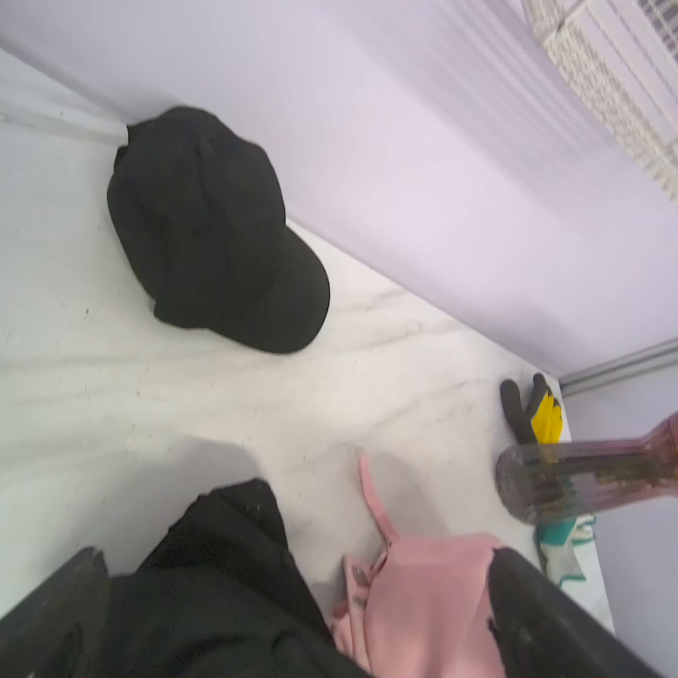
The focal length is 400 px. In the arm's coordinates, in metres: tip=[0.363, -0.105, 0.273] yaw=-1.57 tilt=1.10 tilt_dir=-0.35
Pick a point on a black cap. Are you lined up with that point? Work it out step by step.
Black cap: at (230, 276)
Where the gripper would land if lowered straight down: (127, 583)
Error right in the picture: about 0.044 m
Error up in the picture: about 0.229 m
Picture right, in the arm's axes = (cos(yaw), sin(yaw)) = (cos(-1.57), sin(-1.57)) = (0.001, -1.000)
Picture up, in the arm's axes = (-sin(yaw), cos(yaw)) = (1.000, 0.001)
Move = error right * picture right + error up * picture up = 0.044 * (0.001, -1.000) + 0.229 * (1.000, 0.001) = (0.229, -0.044) m
Goal = tip + move = (0.363, -0.105) + (0.229, -0.044) = (0.592, -0.149) m
Length of the move = sqrt(0.229^2 + (-0.044)^2) = 0.233 m
Lined up (within 0.02 m)? 0.233 >= 0.02, so no
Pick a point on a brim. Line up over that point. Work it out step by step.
Brim: at (278, 325)
Where the gripper would land if lowered straight down: (127, 583)
Error right in the picture: about 0.121 m
Error up in the picture: about 0.231 m
Picture right, in the arm's axes = (cos(yaw), sin(yaw)) = (cos(-1.57), sin(-1.57)) = (0.001, -1.000)
Picture up, in the arm's axes = (-sin(yaw), cos(yaw)) = (1.000, 0.001)
Move = error right * picture right + error up * picture up = 0.121 * (0.001, -1.000) + 0.231 * (1.000, 0.001) = (0.231, -0.121) m
Goal = tip + move = (0.363, -0.105) + (0.231, -0.121) = (0.594, -0.226) m
Length of the move = sqrt(0.231^2 + (-0.121)^2) = 0.261 m
Lined up to begin with (within 0.02 m)? 0.261 >= 0.02, so no
